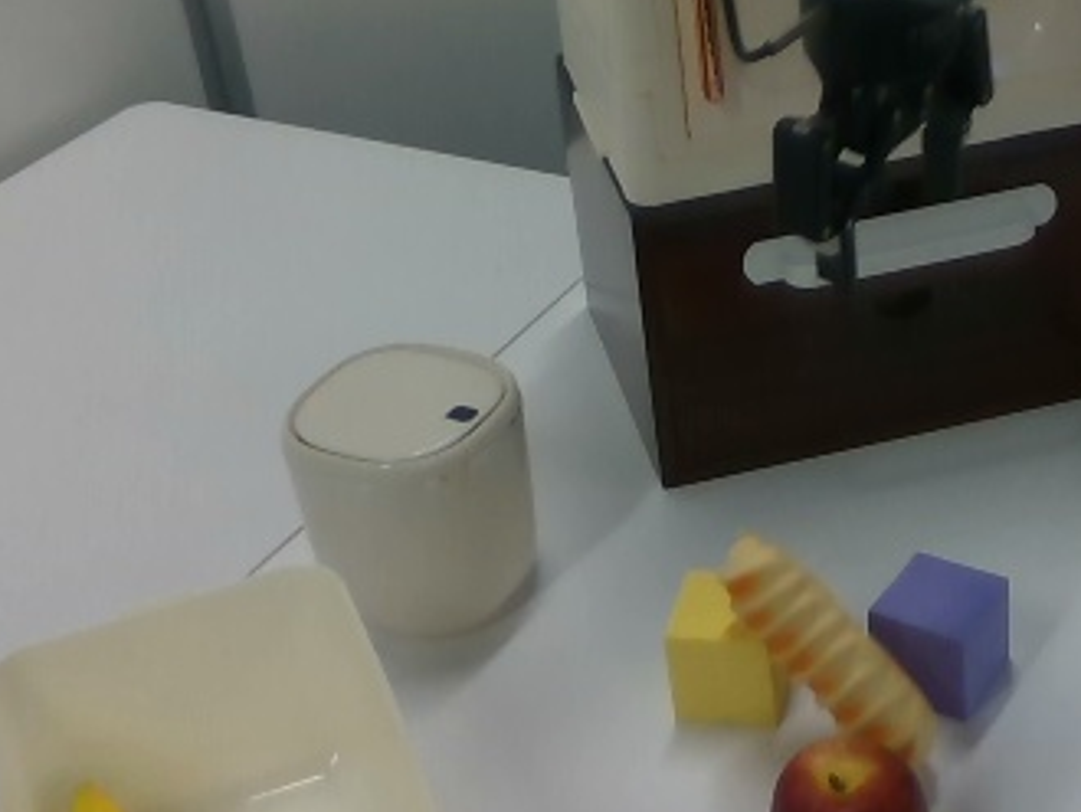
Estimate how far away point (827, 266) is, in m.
0.999
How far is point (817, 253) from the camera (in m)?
0.995
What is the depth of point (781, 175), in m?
0.954
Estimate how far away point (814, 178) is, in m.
0.940
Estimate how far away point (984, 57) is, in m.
1.018
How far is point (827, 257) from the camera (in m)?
0.991
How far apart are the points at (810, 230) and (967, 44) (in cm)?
13.3
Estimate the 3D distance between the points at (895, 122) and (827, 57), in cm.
5.0
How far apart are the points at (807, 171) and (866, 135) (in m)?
0.040
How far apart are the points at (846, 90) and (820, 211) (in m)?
0.059
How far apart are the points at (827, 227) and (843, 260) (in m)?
0.040
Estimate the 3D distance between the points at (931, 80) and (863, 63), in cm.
5.7
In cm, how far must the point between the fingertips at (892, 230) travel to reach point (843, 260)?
5.2
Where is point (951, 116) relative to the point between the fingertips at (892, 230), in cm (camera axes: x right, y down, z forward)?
2.7, -5.6, -3.1
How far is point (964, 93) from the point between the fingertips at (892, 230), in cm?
8.0
